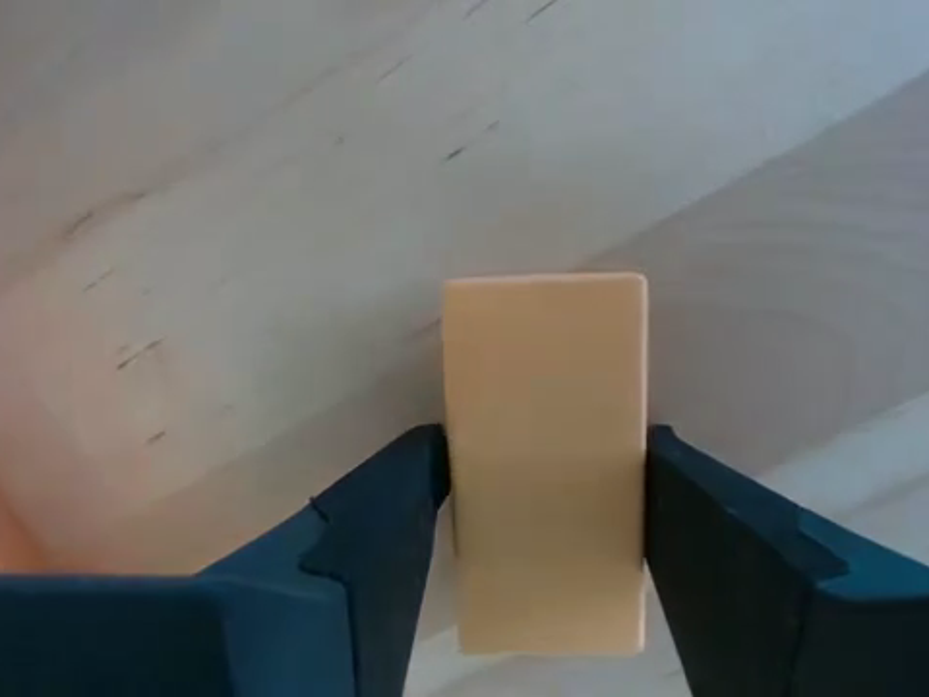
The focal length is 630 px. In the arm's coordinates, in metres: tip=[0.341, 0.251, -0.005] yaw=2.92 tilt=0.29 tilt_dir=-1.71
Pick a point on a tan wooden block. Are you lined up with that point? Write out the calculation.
Tan wooden block: at (540, 388)
Where the gripper would land: (531, 464)
Error right in the picture ≈ 0.001 m
Error up in the picture ≈ 0.015 m
Picture right, in the arm's axes = (cos(yaw), sin(yaw)) = (cos(2.92), sin(2.92)) = (-0.976, 0.220)
Picture up, in the arm's axes = (-sin(yaw), cos(yaw)) = (-0.220, -0.976)
Move = error right · picture right + error up · picture up = 0.001 · (-0.976, 0.220) + 0.015 · (-0.220, -0.976) = (-0.004, -0.014) m
New position = tip + move = (0.341, 0.251) + (-0.004, -0.014) = (0.337, 0.237) m
Length of the move = √((-0.004)² + (-0.014)²) = 0.015 m
Lined up (within 0.02 m)? 0.015 < 0.02, so yes
